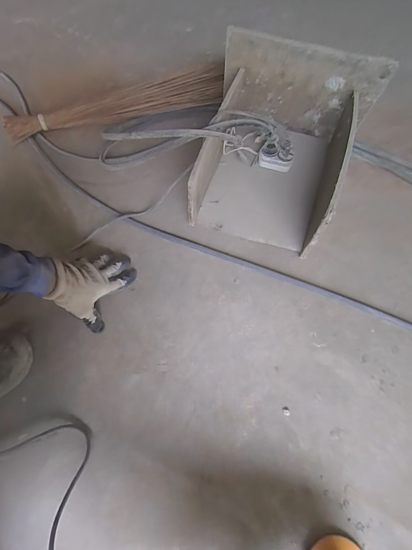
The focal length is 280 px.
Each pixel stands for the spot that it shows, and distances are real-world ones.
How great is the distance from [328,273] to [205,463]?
1.368 feet

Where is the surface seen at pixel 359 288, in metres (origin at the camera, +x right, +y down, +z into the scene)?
(0.313, 0.027, 0.569)

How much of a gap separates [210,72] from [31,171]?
518 mm

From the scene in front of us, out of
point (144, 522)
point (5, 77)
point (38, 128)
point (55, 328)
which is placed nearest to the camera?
point (144, 522)

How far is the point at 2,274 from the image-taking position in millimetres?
385

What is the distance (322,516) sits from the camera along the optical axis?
1.359 ft

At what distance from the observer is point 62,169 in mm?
702

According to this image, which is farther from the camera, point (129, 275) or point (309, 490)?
point (129, 275)

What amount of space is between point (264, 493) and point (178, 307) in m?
0.331

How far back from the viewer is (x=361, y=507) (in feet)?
1.382

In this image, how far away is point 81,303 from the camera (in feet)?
1.568

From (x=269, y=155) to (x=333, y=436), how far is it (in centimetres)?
57.5

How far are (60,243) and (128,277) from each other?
0.610ft

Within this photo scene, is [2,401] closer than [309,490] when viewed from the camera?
No

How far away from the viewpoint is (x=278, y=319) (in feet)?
1.789

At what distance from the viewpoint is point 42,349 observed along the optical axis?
51.5cm

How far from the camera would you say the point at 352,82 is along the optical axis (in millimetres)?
553

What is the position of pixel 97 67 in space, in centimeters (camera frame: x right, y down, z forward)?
(-37.5, -71.5, 96.5)

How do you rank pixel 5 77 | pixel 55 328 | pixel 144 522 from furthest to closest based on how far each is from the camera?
pixel 5 77 > pixel 55 328 > pixel 144 522

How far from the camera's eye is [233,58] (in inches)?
23.02

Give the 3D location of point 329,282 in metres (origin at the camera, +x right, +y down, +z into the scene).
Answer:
(0.252, 0.016, 0.573)

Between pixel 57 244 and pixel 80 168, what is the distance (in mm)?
217

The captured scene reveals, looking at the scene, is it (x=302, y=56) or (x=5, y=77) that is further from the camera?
(x=5, y=77)
